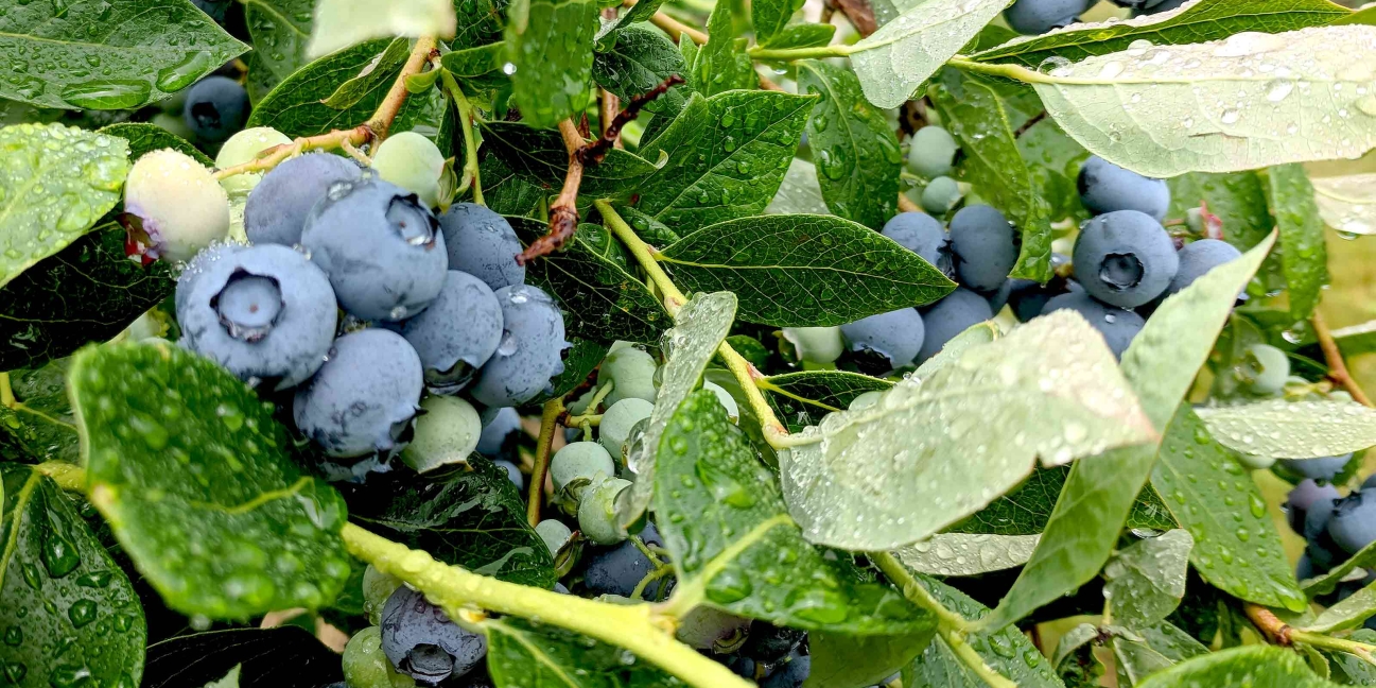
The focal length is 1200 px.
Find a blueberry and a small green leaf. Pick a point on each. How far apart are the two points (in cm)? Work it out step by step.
Blueberry: at (258, 312), depth ≈ 11.6 cm
Small green leaf: at (960, 437), depth ≈ 11.3 cm
Difference across the image ≈ 6.8 cm
Depth difference = 11.6 - 11.3 = 0.3 cm
Total distance = √(difference across the image² + depth difference²) = √(6.8² + 0.3²) = 6.8 cm
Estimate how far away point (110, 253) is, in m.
0.143
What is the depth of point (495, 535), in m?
0.157
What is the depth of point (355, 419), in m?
0.121
